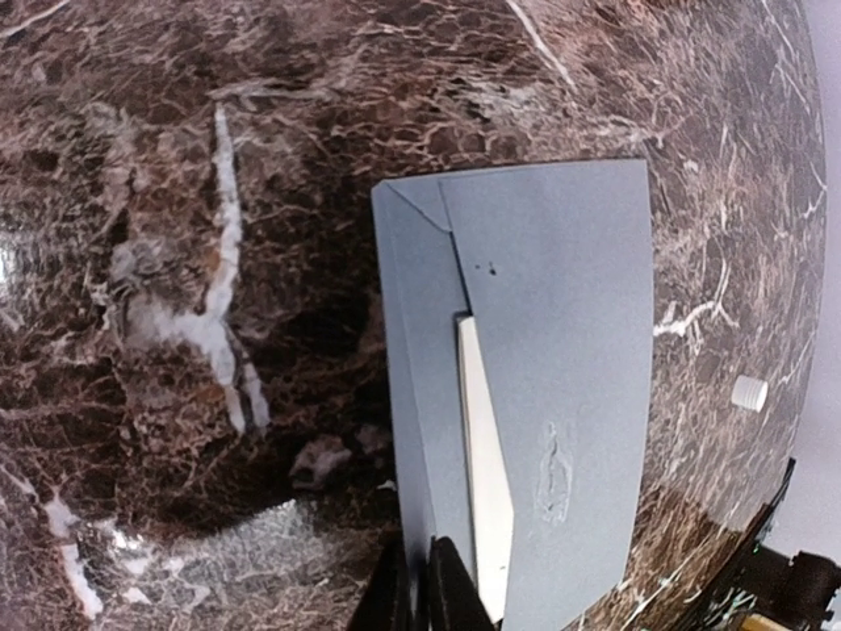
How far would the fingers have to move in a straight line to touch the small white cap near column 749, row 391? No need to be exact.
10in
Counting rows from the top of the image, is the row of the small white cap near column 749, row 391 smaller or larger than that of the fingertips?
smaller
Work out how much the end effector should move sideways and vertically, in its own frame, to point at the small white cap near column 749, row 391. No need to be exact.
right: 9in and down: 2in
